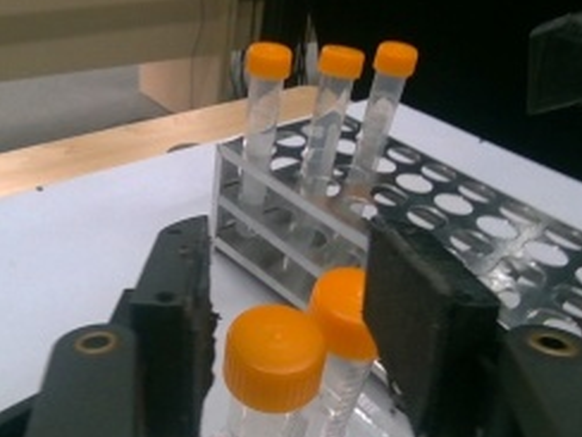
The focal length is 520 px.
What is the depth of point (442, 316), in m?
0.069
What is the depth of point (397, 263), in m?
0.083
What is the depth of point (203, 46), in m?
1.721
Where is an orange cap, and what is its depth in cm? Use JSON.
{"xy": [273, 366], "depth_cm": 9.9}
